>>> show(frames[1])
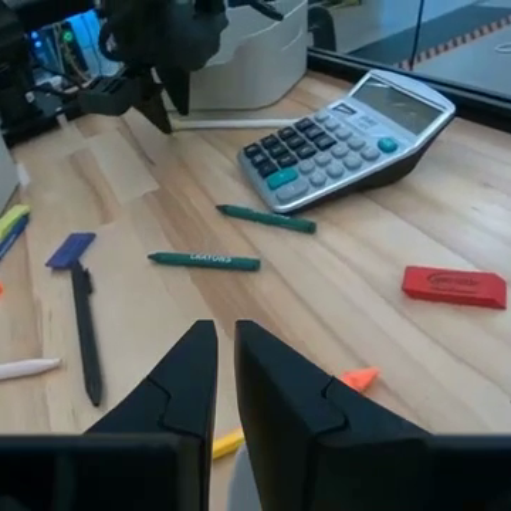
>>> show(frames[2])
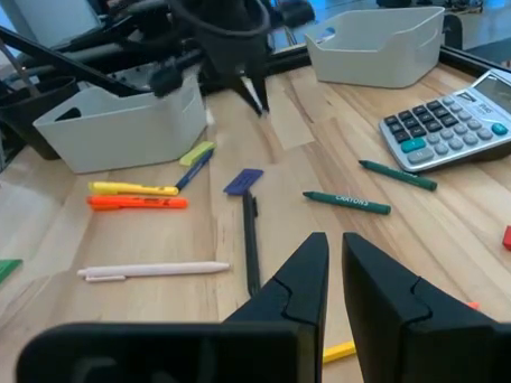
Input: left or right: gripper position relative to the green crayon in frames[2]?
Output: left
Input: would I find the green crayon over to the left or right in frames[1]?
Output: left
